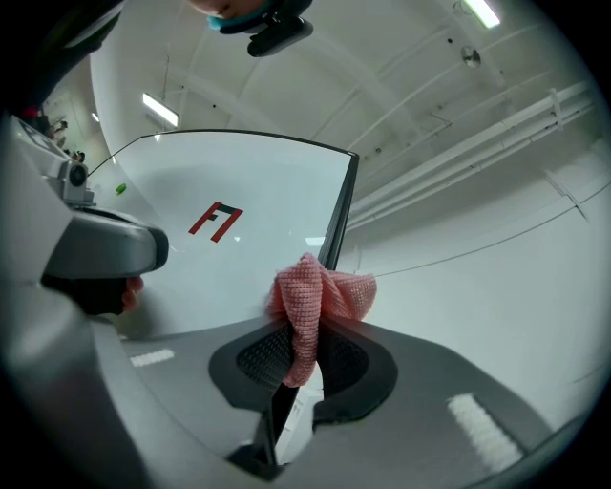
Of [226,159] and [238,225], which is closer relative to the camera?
[238,225]

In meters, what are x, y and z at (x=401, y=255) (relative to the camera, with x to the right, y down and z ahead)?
(1.042, 0.134, 1.413)

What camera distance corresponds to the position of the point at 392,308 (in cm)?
114.6

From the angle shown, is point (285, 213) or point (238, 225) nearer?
point (238, 225)

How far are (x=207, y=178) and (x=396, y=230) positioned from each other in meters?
1.979

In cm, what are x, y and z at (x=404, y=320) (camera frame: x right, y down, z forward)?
(83.0, 65.3, 100.0)

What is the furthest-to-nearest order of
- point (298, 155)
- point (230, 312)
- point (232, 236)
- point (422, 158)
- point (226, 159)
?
1. point (422, 158)
2. point (298, 155)
3. point (226, 159)
4. point (232, 236)
5. point (230, 312)

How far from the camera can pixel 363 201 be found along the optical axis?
155.9 centimetres

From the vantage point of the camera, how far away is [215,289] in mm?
117

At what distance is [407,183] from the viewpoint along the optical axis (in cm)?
117.1

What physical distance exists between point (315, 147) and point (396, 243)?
1652 millimetres

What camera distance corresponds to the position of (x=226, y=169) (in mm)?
224

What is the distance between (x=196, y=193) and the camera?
18.2 centimetres

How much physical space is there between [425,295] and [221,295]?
1.436 metres

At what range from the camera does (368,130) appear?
3.713 feet

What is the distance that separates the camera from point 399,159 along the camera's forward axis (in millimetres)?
1408

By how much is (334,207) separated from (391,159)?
1.861m

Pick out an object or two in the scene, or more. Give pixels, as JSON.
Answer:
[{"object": "pink cloth", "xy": [315, 297]}]
